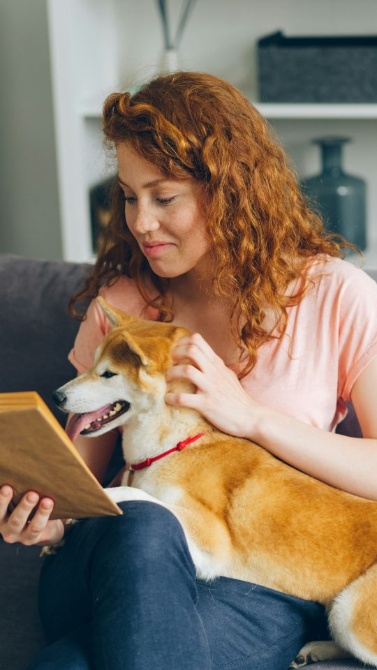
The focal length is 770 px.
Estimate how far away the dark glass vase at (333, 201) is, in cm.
256.6
